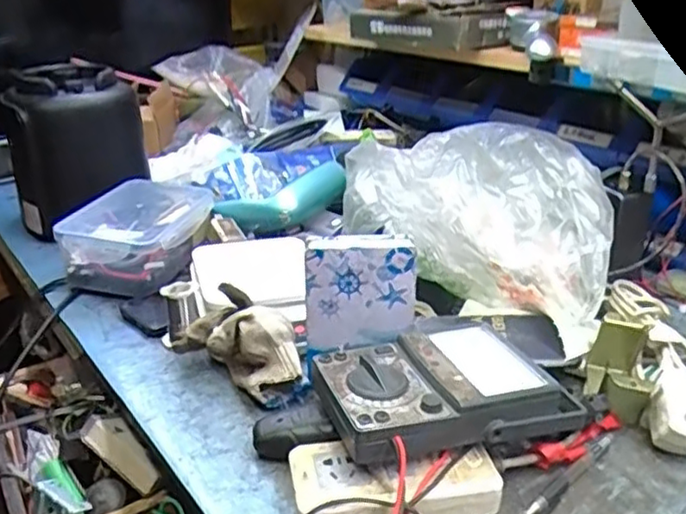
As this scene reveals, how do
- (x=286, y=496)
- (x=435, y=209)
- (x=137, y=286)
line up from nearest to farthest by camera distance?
(x=286, y=496) → (x=435, y=209) → (x=137, y=286)

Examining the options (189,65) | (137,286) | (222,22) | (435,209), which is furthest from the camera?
(222,22)

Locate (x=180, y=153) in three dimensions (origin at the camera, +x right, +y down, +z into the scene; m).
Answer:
(-0.290, -0.186, 1.203)

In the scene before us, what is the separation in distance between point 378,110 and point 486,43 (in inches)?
11.77

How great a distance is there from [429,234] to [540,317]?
0.14m

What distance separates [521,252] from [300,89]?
839 mm

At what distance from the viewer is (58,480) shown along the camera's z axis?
654 millimetres

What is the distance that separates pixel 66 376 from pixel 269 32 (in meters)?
1.08

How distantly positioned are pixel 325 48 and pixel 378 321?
848mm

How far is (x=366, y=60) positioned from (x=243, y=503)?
0.86 m

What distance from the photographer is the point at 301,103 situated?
1384 millimetres

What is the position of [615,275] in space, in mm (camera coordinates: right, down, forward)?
(299, 20, 738)

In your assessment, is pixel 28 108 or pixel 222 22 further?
pixel 222 22

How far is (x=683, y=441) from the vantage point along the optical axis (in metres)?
0.54

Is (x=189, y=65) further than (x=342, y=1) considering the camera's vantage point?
Yes

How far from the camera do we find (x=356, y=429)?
468 mm

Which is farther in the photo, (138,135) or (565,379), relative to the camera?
(138,135)

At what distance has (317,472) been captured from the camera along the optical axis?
492 mm

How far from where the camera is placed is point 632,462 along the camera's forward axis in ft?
1.79

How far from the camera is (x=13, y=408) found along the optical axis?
75.6 cm

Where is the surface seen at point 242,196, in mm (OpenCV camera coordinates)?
(-148, -89, 982)

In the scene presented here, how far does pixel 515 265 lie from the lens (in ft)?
2.03

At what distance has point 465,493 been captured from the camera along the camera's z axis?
47.8 centimetres
